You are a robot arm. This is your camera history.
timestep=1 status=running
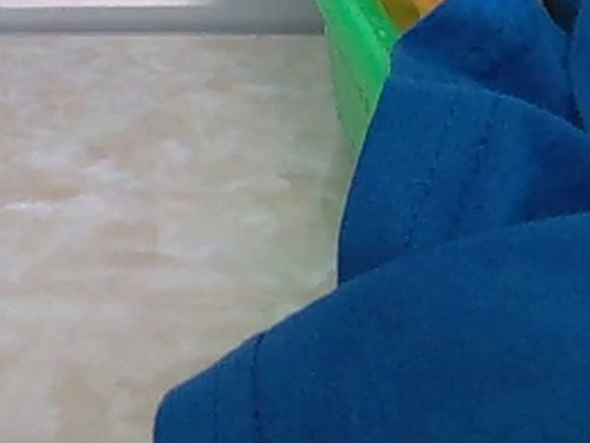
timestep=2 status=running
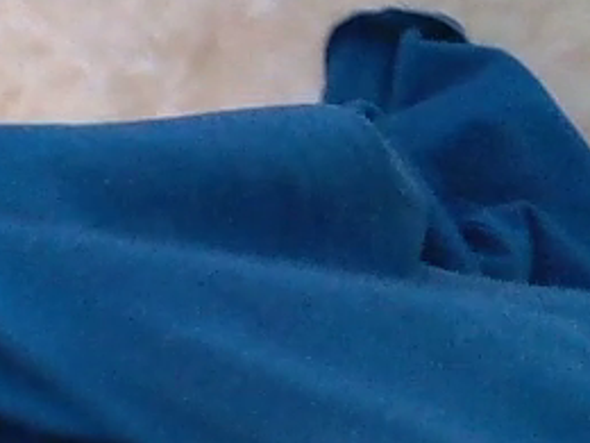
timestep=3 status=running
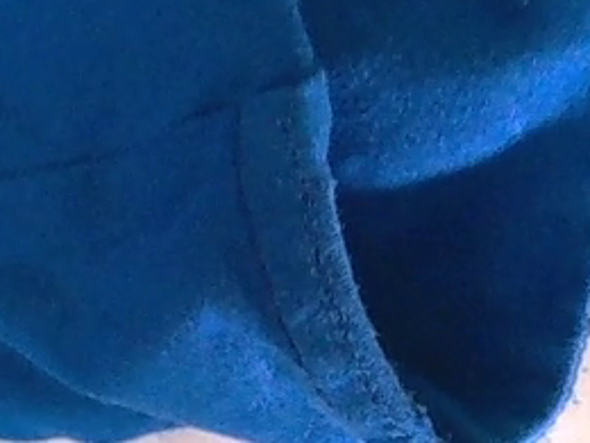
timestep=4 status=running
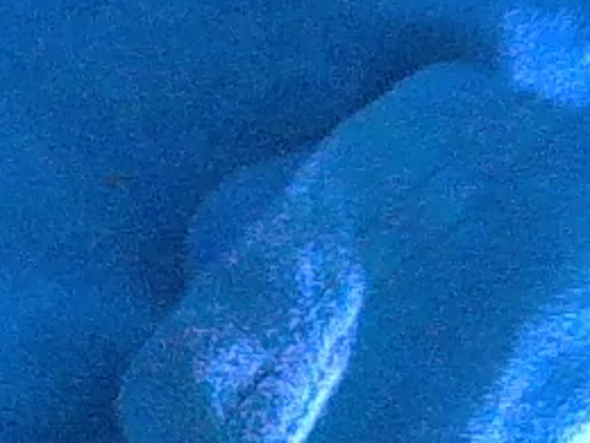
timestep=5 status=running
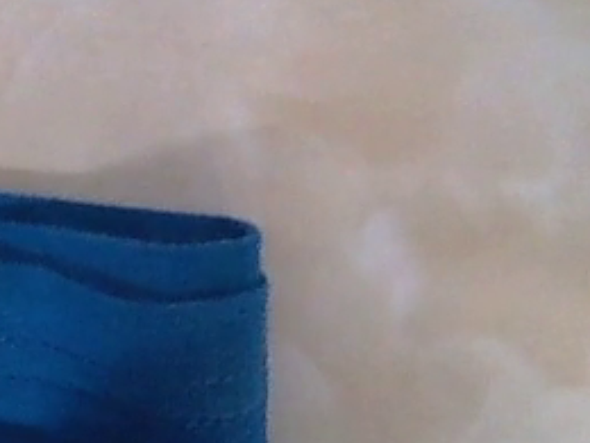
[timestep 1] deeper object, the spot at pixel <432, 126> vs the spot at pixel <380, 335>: the spot at pixel <432, 126>
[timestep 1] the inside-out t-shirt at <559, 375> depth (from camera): 10.6 cm
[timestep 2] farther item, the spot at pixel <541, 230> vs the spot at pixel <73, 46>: the spot at pixel <73, 46>
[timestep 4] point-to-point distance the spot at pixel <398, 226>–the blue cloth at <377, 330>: 1.5 cm
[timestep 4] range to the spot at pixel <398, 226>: 12.8 cm
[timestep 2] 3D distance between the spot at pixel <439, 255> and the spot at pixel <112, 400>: 22.1 cm
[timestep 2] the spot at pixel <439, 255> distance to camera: 31.6 cm
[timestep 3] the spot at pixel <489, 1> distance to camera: 12.6 cm
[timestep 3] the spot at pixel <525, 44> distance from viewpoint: 12.3 cm
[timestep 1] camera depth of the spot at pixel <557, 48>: 19.1 cm
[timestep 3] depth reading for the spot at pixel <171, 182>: 12.8 cm
